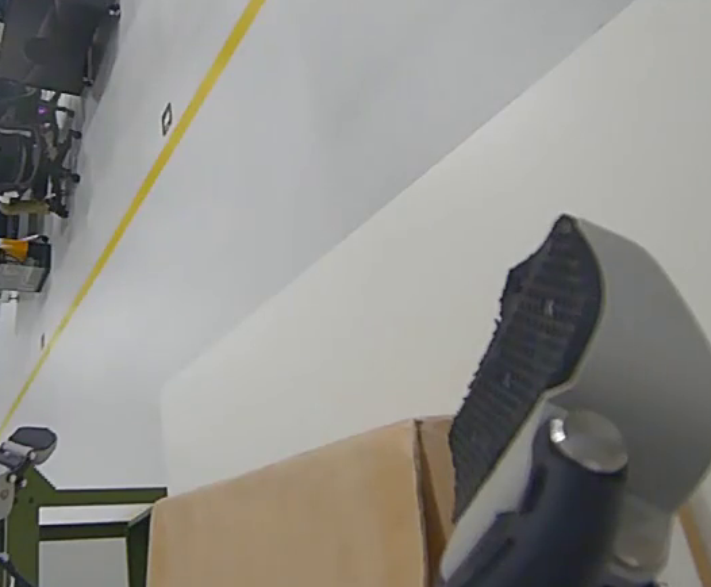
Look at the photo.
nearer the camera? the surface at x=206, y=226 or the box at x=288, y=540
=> the box at x=288, y=540
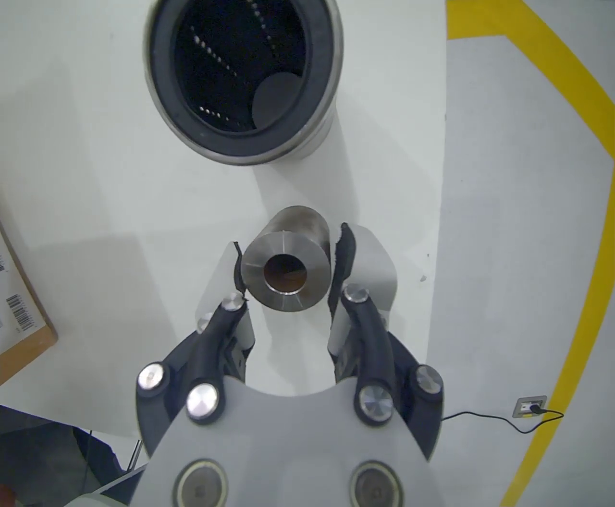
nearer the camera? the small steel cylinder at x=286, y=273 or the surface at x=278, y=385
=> the small steel cylinder at x=286, y=273
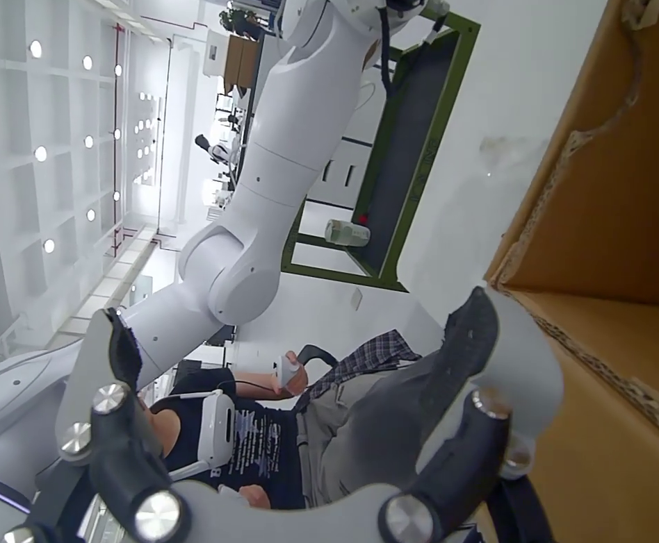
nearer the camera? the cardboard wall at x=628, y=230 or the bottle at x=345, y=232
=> the cardboard wall
